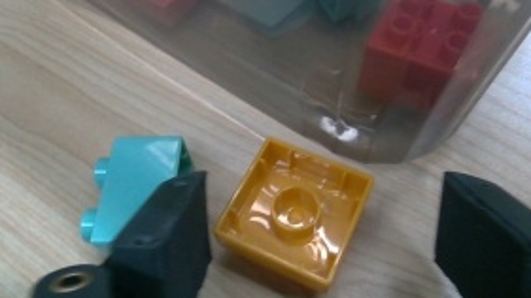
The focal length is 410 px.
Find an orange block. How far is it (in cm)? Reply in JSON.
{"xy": [290, 217], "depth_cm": 10.7}
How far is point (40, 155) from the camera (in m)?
0.13
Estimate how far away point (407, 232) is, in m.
0.12
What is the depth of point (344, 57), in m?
0.15
